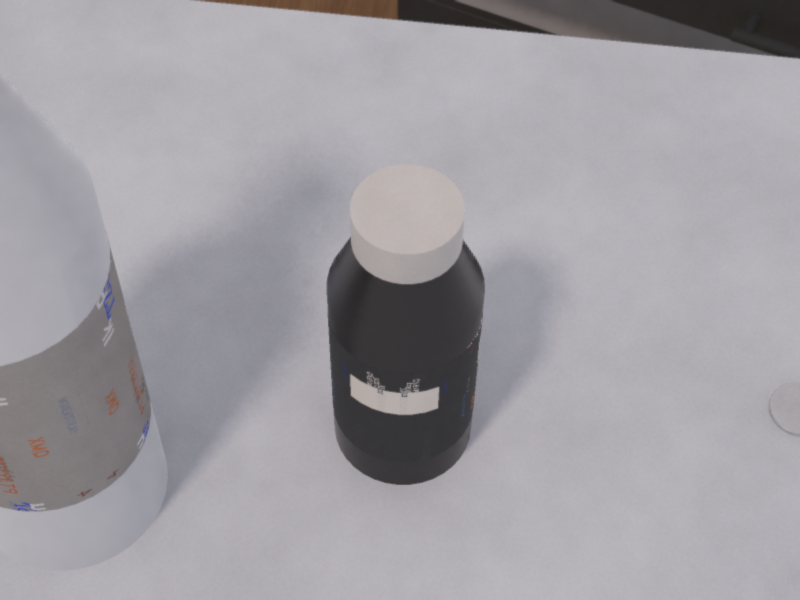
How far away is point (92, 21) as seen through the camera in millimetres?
565

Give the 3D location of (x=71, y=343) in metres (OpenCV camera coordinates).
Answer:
(-0.080, 0.011, 0.345)

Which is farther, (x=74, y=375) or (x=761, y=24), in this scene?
(x=761, y=24)

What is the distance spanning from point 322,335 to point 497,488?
81 mm

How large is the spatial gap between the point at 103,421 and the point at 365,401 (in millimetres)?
77

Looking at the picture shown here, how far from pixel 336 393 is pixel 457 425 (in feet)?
0.125

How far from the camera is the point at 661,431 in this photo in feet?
1.508

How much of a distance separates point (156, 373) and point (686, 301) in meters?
0.183

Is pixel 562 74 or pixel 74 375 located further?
pixel 562 74

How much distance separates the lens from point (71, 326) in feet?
1.118

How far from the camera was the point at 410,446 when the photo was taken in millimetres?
427

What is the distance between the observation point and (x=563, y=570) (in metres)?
0.431

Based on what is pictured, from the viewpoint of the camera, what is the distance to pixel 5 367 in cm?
33.7

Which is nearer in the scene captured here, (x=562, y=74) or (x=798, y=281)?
(x=798, y=281)

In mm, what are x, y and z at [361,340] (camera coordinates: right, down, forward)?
(-11, 11, 386)

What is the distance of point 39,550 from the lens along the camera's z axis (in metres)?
0.418

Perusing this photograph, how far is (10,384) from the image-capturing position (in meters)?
0.343
